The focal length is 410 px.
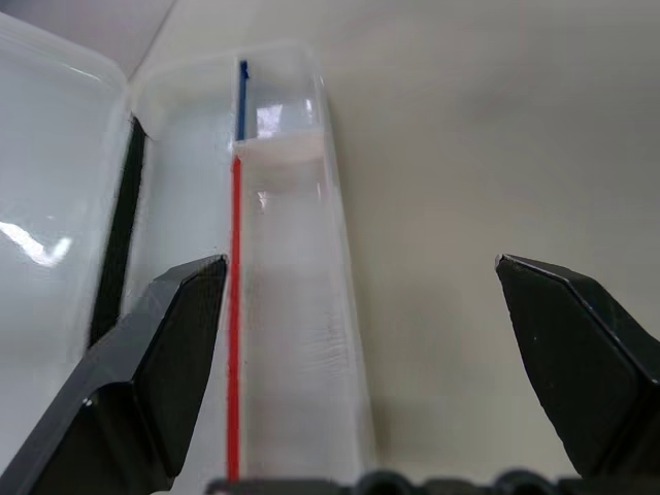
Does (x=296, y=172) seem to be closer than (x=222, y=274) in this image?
No

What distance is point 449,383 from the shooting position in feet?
0.376

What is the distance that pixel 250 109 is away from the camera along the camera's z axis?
7.40 inches

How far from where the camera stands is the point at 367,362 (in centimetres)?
12.2

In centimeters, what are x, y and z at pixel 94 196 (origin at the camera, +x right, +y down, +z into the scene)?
(-10.1, -2.2, 17.5)

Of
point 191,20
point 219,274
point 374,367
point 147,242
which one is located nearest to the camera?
point 219,274

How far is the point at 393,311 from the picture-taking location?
12.8 cm

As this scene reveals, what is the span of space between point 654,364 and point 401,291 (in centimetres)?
7.6

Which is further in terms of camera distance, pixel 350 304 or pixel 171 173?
pixel 171 173

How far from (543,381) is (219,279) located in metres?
0.075

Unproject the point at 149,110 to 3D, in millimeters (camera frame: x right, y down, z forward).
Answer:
(-88, -68, 199)

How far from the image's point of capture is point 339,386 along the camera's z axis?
0.116 metres

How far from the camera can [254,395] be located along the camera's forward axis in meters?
0.119

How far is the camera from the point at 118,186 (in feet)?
0.579

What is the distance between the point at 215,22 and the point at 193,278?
207mm

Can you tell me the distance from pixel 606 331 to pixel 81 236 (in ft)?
0.581

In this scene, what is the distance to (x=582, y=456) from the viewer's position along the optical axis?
0.233 ft

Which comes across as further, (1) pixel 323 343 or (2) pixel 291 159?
(2) pixel 291 159

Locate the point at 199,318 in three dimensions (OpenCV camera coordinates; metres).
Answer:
(-0.026, 0.014, 0.083)

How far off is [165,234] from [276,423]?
0.087m

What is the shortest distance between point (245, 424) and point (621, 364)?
0.093 m

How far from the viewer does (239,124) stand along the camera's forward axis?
0.178 metres

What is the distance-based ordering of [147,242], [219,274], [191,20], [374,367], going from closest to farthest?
[219,274] → [374,367] → [147,242] → [191,20]
